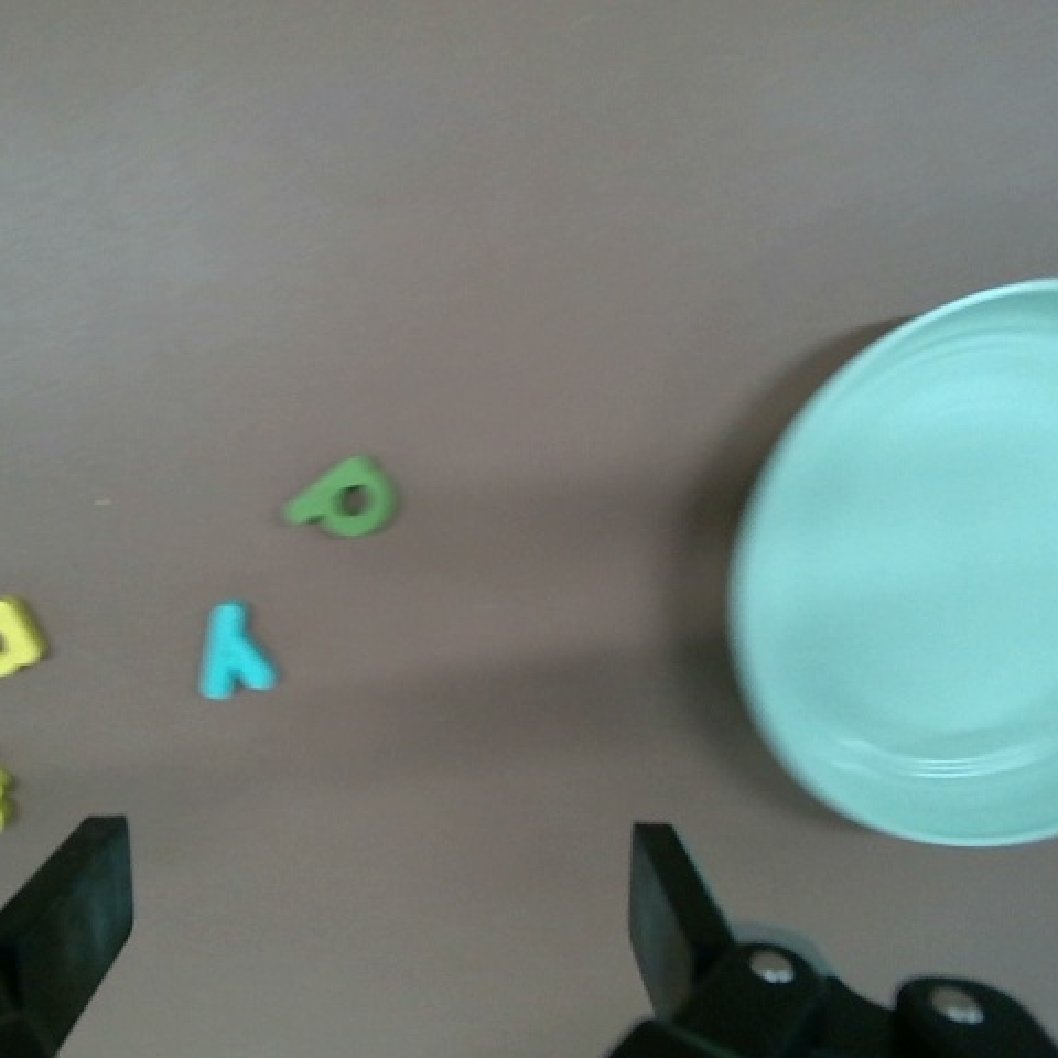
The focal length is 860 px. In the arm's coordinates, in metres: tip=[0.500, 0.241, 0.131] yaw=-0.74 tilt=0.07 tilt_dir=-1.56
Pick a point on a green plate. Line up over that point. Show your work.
Green plate: at (957, 565)
Where the gripper would land: (391, 634)
Offset right in the picture: about 0.206 m
Offset up in the picture: about 0.021 m
Picture right, in the arm's axes = (cos(yaw), sin(yaw)) = (cos(-0.74), sin(-0.74)) = (0.738, -0.674)
Picture up, in the arm's axes = (-sin(yaw), cos(yaw)) = (0.674, 0.738)
Move = offset right * picture right + offset up * picture up = 0.206 * (0.738, -0.674) + 0.021 * (0.674, 0.738) = (0.166, -0.123) m
Goal = tip + move = (0.500, 0.241) + (0.166, -0.123) = (0.666, 0.118) m
Distance to move = sqrt(0.166^2 + (-0.123)^2) = 0.207 m
Already lined up (within 0.02 m)? 0.207 >= 0.02, so no
